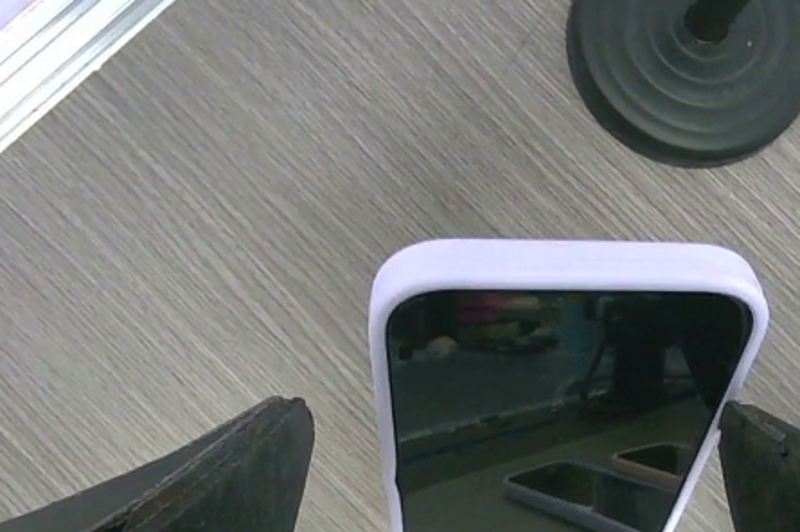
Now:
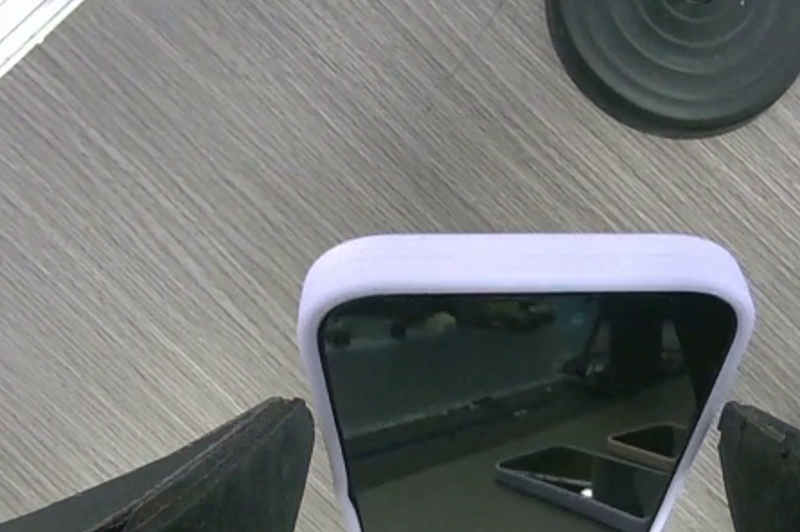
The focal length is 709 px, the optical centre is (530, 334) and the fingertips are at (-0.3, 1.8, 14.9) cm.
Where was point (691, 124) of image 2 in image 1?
[701, 154]
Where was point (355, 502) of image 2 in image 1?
[401, 495]
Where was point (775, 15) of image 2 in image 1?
[780, 55]
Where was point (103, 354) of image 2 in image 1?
[144, 360]
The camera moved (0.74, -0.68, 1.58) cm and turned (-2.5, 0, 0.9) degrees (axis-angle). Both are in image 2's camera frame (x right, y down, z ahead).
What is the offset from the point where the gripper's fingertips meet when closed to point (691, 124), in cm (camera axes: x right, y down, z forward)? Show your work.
Match in image 1: (701, 154)
Lens distortion: small
Without the rotation = (701, 154) rotated by (2.5, 0, -0.9) degrees = (700, 118)
Shift in x = 700 - 691 = 9 px, too small to triangulate
Estimated depth ≈ 28.2 cm
Right of the camera = (x - centre x) × depth / focal length = (691 - 530) × 28.2 / 709 = 6.4 cm
Down from the camera = (y - centre y) × depth / focal length = (124 - 334) × 28.2 / 709 = -8.4 cm
From the fingertips = (right, down, depth) - fingertips = (6.4, -8.4, 28.2) - (-0.3, 1.8, 14.9) = (6.7, -10.2, 13.3) cm
Between the fingers? no
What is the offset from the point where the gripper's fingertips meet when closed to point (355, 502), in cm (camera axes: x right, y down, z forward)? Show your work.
Match in image 1: (401, 495)
Lens distortion: small
Without the rotation = (401, 495) rotated by (2.5, 0, -0.9) degrees = (404, 465)
Shift in x = 404 - 355 = 49 px
Pixels from centre = 404 - 530 = -126 px
Depth = (focal length × move right - pixels from centre × move ahead) / shift = (709 × 0.74 - (-126) × 1.58) / 49 = (524.66 - (-199.08)) / 49 = 723.74 / 49 = 14.8 cm
Right of the camera = (x - centre x) × depth / focal length = (355 - 530) × 14.8 / 709 = -3.7 cm
Down from the camera = (y - centre y) × depth / focal length = (502 - 334) × 14.8 / 709 = 3.5 cm
From the fingertips = (right, down, depth) - fingertips = (-3.7, 3.5, 14.8) - (-0.3, 1.8, 14.9) = (-3.4, 1.7, -0.1) cm
Between the fingers? maybe
